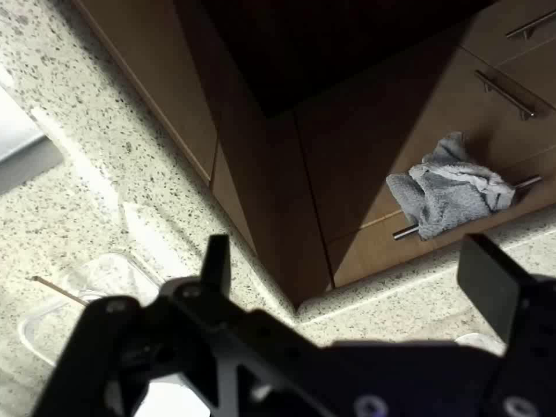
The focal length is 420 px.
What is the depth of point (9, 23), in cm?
34.4
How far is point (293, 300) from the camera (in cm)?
59.1
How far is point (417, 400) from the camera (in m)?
0.081
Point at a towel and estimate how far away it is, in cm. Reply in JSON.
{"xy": [449, 193], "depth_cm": 57.4}
